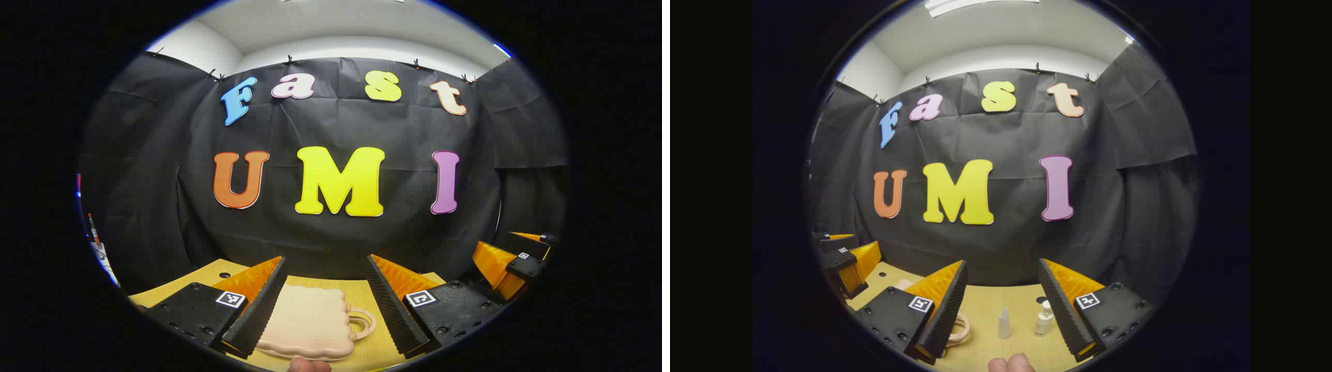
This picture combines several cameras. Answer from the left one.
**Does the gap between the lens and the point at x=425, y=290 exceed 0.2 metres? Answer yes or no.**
no

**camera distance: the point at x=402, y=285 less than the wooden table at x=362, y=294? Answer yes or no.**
yes

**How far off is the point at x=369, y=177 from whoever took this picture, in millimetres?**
approximately 639 millimetres

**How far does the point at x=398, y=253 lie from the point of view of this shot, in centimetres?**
approximately 62.7 centimetres

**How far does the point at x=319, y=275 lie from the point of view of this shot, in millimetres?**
approximately 641 millimetres

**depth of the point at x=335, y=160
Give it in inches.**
approximately 25.8 inches

